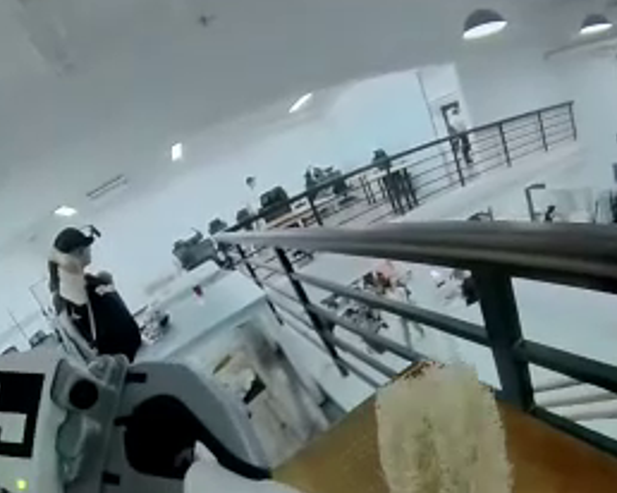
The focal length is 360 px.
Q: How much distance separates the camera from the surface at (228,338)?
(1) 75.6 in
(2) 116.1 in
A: (1)
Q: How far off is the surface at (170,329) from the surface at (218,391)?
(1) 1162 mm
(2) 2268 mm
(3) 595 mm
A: (2)
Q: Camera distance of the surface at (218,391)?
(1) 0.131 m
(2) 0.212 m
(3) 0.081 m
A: (2)
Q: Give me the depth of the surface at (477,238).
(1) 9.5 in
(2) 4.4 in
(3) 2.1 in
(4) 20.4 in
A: (4)
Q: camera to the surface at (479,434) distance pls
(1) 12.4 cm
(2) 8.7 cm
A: (2)
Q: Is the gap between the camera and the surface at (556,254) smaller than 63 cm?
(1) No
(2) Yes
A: (2)
